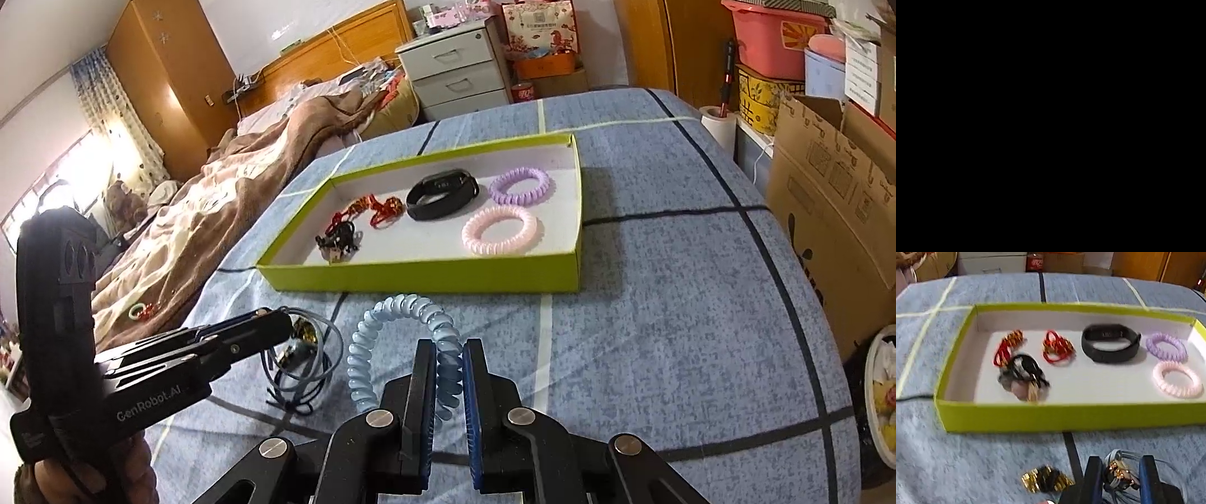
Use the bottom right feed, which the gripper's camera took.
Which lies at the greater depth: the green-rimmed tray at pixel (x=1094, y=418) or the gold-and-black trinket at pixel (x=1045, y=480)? The green-rimmed tray
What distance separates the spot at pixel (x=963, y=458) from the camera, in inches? 6.9 inches
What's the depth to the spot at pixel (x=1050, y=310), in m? 0.291 metres
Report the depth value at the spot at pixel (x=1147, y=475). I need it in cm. 9.3 centimetres
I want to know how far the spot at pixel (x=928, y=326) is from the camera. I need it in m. 0.305 metres
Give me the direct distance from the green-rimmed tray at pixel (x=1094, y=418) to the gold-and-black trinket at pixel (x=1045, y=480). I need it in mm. 58 millimetres
